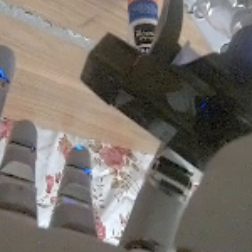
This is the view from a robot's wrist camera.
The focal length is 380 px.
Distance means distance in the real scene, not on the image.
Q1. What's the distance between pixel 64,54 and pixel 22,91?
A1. 12.2 centimeters

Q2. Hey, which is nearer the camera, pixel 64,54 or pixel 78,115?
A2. Pixel 64,54

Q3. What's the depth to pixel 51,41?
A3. 41.4 centimeters

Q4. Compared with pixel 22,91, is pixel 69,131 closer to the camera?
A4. No

